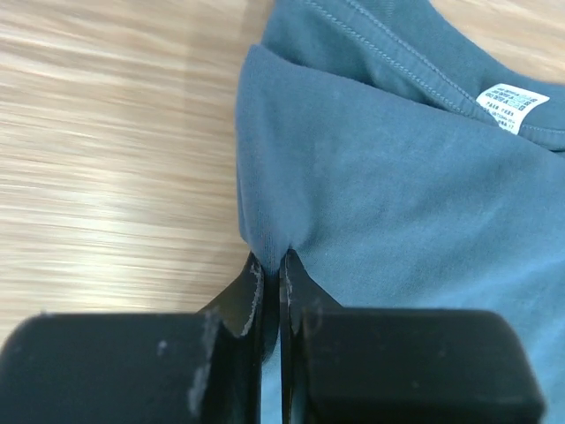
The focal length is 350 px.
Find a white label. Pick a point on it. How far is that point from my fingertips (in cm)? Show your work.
Where the fingertips would meet: pixel (275, 256), depth ≈ 14.9 cm
White label: pixel (508, 103), depth ≈ 16.3 cm
Forward = object depth - fingertip depth = 16.3 - 14.9 = 1.4 cm
Right of the fingertips ≈ 11.1 cm
Down from the fingertips ≈ -7.1 cm
Straight-line distance = √(forward² + right² + down²) = √(1.4² + 11.1² + (-7.1)²) = 13.3 cm
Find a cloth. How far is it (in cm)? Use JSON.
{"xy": [409, 203], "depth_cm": 16.9}
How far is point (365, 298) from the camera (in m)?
0.177
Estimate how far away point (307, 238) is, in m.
0.163
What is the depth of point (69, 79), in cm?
13.9
